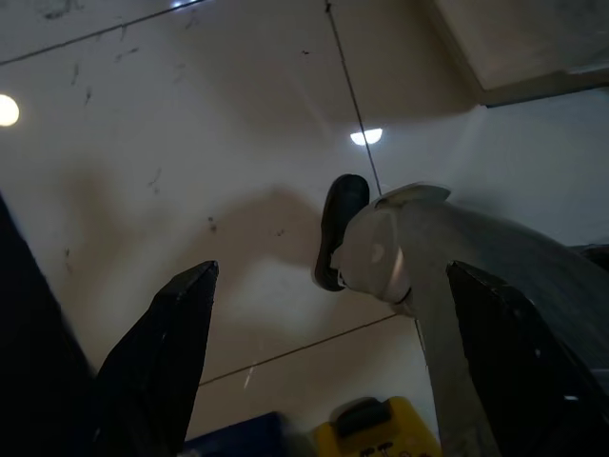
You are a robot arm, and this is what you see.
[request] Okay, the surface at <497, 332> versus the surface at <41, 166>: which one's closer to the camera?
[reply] The surface at <497, 332>.
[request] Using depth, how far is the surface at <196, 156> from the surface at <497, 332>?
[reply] About 0.564 m.
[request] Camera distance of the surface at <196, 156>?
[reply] About 0.590 m.
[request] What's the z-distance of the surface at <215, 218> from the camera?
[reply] About 0.606 m.
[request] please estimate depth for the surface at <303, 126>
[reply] About 0.592 m.
